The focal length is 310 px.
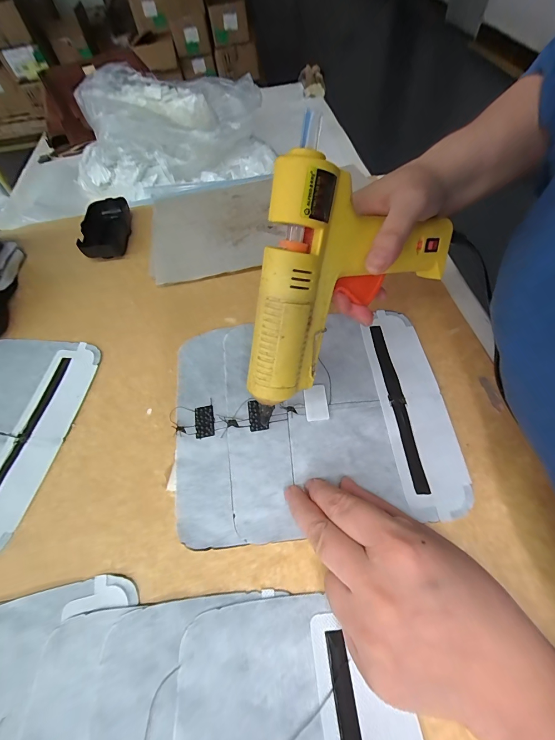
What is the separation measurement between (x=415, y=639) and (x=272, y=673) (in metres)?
0.094

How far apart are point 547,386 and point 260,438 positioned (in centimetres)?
20.2

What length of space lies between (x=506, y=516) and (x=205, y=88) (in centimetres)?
78.0

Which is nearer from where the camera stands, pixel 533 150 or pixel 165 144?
pixel 533 150

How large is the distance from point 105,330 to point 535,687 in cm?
40.5

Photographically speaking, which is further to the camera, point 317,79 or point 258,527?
point 317,79

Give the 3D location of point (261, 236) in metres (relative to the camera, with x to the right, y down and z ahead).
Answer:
(-0.021, -0.171, 0.398)

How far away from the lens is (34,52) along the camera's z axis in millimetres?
1841

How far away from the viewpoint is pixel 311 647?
18.7 cm

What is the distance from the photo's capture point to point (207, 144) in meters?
0.529

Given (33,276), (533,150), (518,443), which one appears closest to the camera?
(518,443)

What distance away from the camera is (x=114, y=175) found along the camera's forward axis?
0.519m

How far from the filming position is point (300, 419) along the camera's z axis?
263 millimetres

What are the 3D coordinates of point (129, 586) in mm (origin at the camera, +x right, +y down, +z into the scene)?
(-100, 147, 211)

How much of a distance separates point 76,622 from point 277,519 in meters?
0.143

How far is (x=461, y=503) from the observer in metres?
0.221

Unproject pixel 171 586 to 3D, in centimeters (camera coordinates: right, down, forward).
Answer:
(-7.2, 14.6, 21.0)

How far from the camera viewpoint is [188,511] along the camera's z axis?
23.4 centimetres

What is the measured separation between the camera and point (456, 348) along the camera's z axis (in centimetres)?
29.2

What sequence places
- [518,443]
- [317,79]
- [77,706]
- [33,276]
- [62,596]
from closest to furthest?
[77,706] < [62,596] < [518,443] < [33,276] < [317,79]

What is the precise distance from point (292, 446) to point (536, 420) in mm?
168

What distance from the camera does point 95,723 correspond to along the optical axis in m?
0.175

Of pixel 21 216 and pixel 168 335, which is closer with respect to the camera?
pixel 168 335
